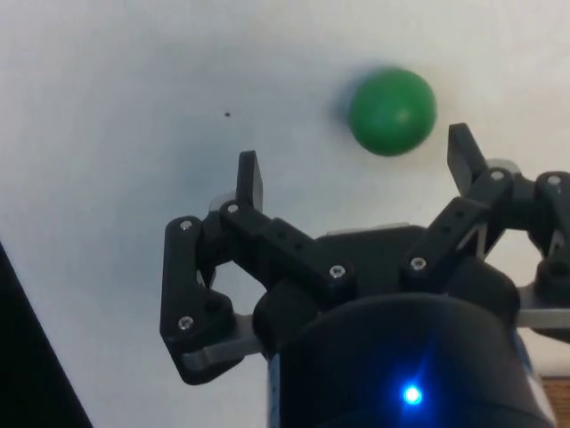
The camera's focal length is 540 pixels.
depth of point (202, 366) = 14.9 cm
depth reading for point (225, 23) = 27.3 cm
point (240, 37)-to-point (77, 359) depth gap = 18.3 cm
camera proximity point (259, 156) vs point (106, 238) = point (259, 156)
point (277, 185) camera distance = 33.3 cm
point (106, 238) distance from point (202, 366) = 24.5 cm
